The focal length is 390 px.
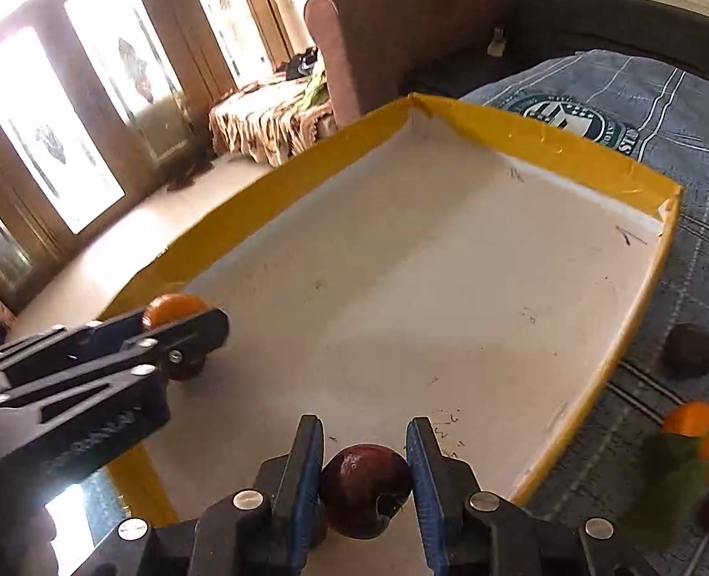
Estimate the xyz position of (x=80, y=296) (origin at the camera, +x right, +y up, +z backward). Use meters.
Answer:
(-1.698, -0.006, -1.950)

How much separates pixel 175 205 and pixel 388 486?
2604 mm

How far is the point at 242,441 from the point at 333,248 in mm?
130

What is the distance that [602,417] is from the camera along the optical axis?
136 mm

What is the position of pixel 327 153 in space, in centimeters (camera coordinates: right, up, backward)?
(-2.0, 10.1, -27.6)

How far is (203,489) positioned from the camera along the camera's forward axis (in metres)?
0.152

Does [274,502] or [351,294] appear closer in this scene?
[274,502]

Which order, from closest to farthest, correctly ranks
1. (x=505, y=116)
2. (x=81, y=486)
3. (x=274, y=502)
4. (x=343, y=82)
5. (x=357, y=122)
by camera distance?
(x=274, y=502), (x=81, y=486), (x=505, y=116), (x=357, y=122), (x=343, y=82)

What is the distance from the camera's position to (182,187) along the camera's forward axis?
2.497 meters

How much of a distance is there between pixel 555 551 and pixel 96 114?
10.237ft

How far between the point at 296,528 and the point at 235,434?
11.2cm

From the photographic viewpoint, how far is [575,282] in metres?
0.185

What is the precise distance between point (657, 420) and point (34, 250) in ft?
10.869

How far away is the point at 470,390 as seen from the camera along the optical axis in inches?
6.26

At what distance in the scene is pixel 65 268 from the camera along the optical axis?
2352mm

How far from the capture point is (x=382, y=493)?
9.3 cm

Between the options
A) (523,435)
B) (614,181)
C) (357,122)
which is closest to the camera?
(523,435)

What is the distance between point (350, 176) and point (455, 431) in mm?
207

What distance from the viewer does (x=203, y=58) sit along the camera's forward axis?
2454 mm

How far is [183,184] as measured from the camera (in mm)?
2519

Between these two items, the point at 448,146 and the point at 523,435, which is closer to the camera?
the point at 523,435

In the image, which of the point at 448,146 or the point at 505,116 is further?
the point at 448,146

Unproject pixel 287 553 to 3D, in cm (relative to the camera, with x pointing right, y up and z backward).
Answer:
(-1.4, -5.2, -6.2)
